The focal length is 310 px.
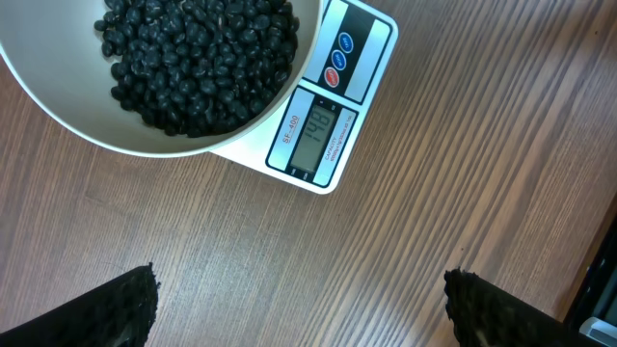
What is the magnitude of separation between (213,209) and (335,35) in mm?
175

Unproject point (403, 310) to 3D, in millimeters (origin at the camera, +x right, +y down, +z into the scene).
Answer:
(88, 128, 292)

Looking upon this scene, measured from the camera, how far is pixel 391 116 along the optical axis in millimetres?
270

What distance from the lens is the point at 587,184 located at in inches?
11.32

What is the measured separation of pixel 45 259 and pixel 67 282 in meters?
0.03

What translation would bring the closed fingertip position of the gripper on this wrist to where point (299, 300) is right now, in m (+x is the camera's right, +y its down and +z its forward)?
(-0.008, 0.081, 0.190)

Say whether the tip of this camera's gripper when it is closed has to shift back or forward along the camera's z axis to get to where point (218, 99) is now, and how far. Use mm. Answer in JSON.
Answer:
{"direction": "forward", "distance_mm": 108}

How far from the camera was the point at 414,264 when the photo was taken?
0.29 m

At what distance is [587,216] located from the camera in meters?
0.29

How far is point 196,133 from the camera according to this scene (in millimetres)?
204

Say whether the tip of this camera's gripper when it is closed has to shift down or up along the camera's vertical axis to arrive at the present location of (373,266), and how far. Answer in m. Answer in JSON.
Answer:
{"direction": "down", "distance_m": 0.050}

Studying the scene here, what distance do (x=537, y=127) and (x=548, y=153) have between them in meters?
0.03

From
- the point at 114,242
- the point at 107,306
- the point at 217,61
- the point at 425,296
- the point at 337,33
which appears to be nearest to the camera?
the point at 107,306

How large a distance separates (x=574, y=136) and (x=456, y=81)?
0.403 feet

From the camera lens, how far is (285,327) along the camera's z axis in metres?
0.29

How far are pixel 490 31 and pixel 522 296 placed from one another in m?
0.25

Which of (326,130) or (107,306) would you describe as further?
(326,130)

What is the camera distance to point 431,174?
27.9cm

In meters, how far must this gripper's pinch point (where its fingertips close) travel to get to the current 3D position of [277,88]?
0.14

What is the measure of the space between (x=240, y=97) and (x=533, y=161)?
264mm

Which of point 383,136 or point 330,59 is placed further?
point 383,136

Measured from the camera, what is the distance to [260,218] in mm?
274

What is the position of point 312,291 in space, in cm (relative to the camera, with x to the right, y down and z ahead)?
(0.3, 10.6, 28.5)

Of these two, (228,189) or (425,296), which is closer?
(228,189)

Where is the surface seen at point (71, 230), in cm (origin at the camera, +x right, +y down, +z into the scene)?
(-20.4, 4.8, 26.6)

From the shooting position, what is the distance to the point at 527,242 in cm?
29.1

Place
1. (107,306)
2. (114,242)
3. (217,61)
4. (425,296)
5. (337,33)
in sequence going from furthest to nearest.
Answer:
(425,296) → (114,242) → (337,33) → (217,61) → (107,306)
